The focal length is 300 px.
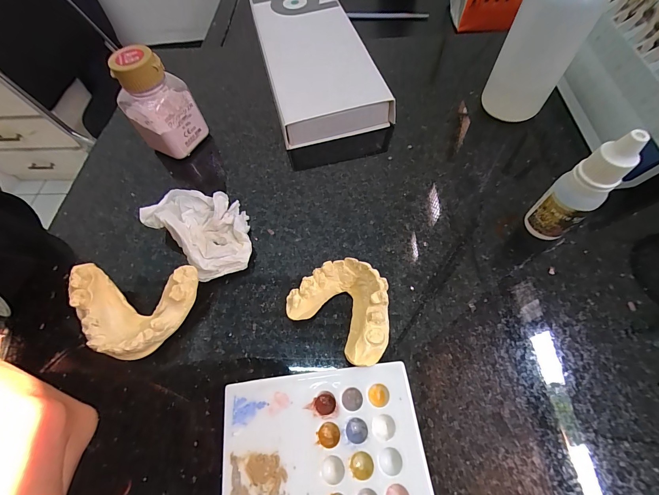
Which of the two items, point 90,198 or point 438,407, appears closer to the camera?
point 438,407

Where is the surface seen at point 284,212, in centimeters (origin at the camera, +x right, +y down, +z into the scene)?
(-3.3, -2.6, 22.2)

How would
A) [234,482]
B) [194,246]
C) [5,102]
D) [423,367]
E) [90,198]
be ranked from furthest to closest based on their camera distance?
[5,102], [90,198], [194,246], [423,367], [234,482]

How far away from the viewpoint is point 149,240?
8.60 inches

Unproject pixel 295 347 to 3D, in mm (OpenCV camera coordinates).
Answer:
(-20, 58, 175)

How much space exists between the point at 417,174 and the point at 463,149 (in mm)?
44

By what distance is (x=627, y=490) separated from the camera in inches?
5.38

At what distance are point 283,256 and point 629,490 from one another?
20.8 cm

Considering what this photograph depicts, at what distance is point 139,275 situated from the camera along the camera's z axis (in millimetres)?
204

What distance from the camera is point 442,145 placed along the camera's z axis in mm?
244

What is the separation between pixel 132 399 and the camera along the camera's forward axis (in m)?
0.166

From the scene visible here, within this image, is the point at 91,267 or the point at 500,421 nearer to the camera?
the point at 500,421

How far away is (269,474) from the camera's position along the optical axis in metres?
0.138

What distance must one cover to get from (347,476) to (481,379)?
0.276 feet

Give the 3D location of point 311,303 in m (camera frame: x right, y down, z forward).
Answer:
(-0.010, 0.033, 0.176)

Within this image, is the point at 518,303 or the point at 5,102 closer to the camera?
the point at 518,303

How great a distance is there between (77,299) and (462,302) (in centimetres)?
22.1

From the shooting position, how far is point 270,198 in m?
0.230

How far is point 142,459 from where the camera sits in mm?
153

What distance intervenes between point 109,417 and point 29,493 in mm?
78

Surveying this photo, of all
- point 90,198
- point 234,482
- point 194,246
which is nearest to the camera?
point 234,482

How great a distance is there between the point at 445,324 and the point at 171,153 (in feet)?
0.796

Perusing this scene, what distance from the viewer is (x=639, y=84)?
0.677 ft
